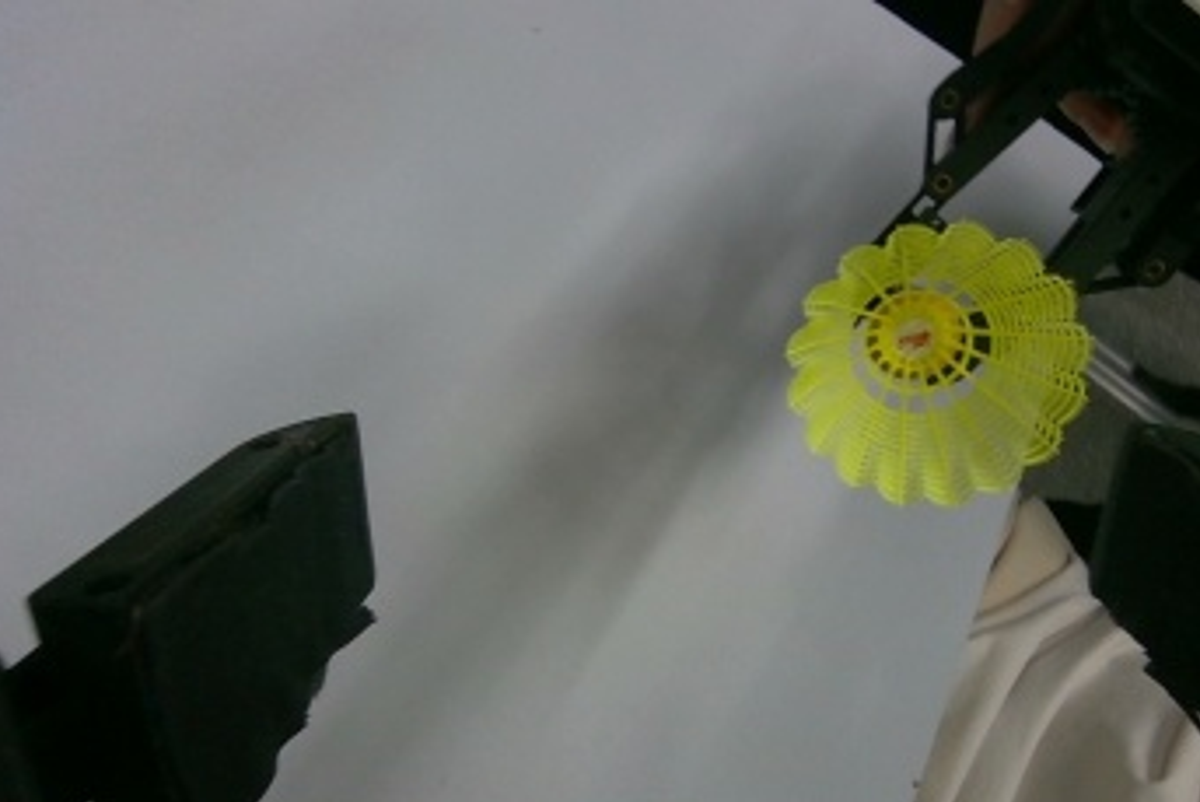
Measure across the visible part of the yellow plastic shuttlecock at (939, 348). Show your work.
True size ≈ 6.3 cm
Edges: (939, 232), (939, 502)
Size in pixels = 502 - 232 = 270 px
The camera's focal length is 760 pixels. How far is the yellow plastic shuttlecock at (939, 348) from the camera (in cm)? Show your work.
Depth = focal length * true size / size in pixels = 760 * 6.3 / 270 = 17.7 cm
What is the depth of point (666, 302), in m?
0.335
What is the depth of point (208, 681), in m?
0.062
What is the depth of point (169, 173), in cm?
28.7
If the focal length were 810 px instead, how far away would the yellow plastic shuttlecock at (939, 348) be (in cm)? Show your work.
Depth = focal length * true size / size in pixels = 810 * 6.3 / 270 = 18.9 cm
